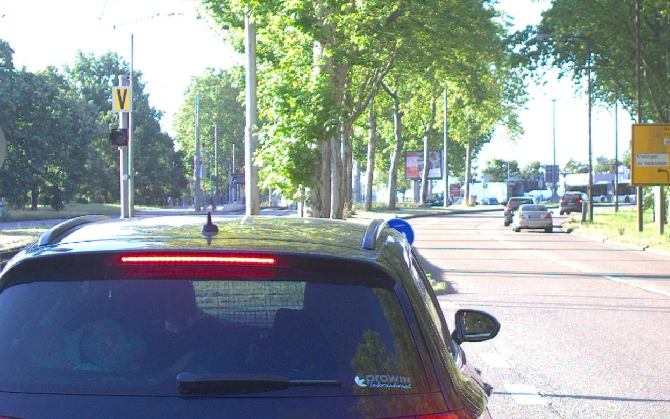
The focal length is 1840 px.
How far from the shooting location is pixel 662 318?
24.3 meters

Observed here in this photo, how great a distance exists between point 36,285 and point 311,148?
35.7m

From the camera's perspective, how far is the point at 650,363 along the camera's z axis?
56.6ft

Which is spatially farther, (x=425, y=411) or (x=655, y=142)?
(x=655, y=142)

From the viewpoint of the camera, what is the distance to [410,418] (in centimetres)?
479

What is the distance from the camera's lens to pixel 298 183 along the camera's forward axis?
134 ft

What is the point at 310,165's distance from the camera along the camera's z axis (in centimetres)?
4085

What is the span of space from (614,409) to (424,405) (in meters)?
8.71

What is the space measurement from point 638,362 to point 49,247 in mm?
12466

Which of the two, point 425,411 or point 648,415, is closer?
point 425,411

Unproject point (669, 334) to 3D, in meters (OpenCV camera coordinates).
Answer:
(3.84, 1.43, 21.07)

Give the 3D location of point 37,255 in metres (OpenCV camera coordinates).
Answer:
(-0.88, 0.13, 5.46)

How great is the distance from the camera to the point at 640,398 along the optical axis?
46.6 ft

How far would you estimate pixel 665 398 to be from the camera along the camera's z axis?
14.2 m

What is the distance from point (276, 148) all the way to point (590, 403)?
27483mm

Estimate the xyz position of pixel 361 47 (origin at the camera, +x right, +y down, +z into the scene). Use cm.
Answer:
(73, -445, 5087)

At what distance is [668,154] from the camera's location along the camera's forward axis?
220 ft

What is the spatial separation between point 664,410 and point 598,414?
1.92 ft

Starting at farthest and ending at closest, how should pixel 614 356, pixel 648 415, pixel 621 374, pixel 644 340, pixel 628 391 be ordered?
pixel 644 340
pixel 614 356
pixel 621 374
pixel 628 391
pixel 648 415

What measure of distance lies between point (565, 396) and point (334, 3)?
28.3 m

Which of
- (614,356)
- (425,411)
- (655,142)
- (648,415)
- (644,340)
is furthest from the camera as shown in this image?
(655,142)

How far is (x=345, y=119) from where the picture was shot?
4074 centimetres

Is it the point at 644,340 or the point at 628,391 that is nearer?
the point at 628,391
